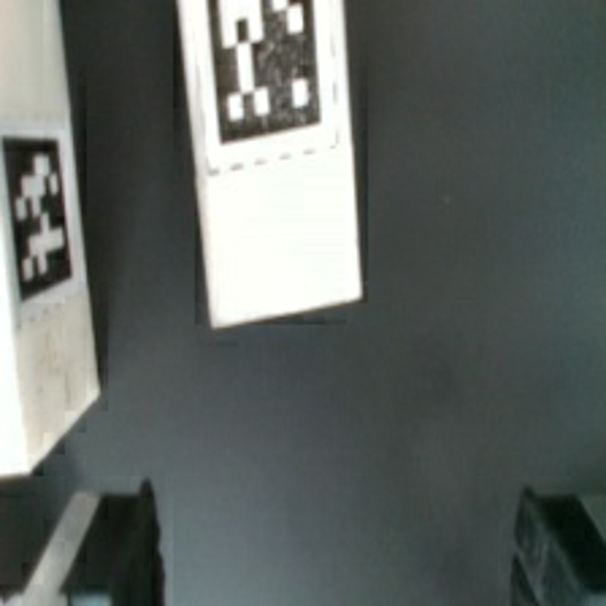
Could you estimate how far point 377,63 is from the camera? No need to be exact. 108 mm
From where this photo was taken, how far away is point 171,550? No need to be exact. 124 mm
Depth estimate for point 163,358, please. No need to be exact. 118 mm
